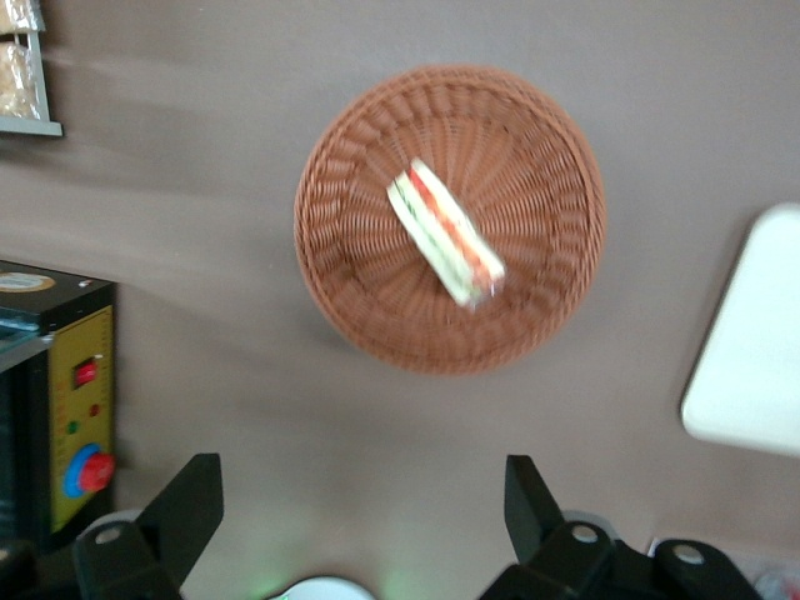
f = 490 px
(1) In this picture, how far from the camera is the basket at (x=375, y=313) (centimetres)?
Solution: Approximately 51.9 centimetres.
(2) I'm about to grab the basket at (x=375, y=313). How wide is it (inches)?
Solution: Around 11.4 inches across.
